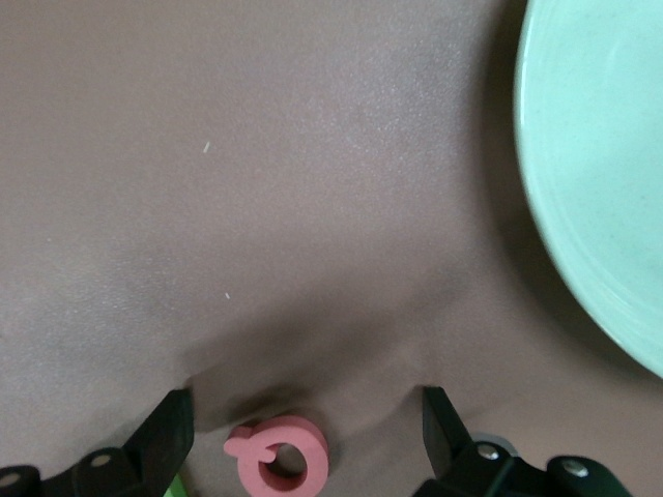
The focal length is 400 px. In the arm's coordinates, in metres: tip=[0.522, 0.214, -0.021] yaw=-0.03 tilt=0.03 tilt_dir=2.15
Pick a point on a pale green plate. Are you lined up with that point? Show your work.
Pale green plate: at (591, 57)
Going straight down, the gripper lands at: (307, 395)
Gap right in the picture: about 0.097 m
Gap up in the picture: about 0.125 m
Picture right, in the arm's axes = (cos(yaw), sin(yaw)) = (cos(-0.03), sin(-0.03)) = (1.000, -0.030)
Picture up, in the arm's axes = (-sin(yaw), cos(yaw)) = (0.030, 1.000)
Move = gap right * picture right + gap up * picture up = 0.097 * (1.000, -0.030) + 0.125 * (0.030, 1.000) = (0.101, 0.122) m
Goal = tip + move = (0.522, 0.214) + (0.101, 0.122) = (0.623, 0.336) m
Distance to move = sqrt(0.101^2 + 0.122^2) = 0.158 m
Lined up (within 0.02 m)? 0.158 >= 0.02, so no
